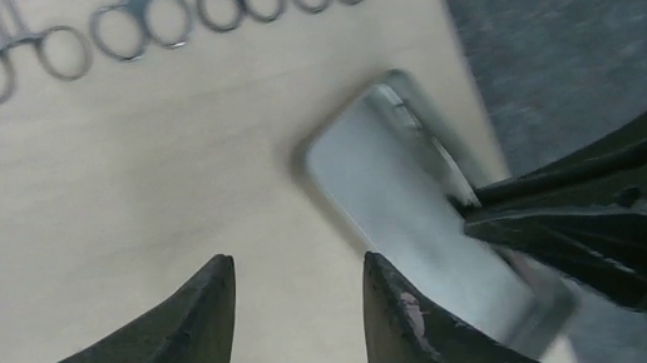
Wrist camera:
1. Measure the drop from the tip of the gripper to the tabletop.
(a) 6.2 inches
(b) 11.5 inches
a
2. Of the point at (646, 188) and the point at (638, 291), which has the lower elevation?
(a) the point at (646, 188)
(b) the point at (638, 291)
b
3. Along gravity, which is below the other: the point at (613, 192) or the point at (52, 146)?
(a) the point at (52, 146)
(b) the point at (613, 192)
a
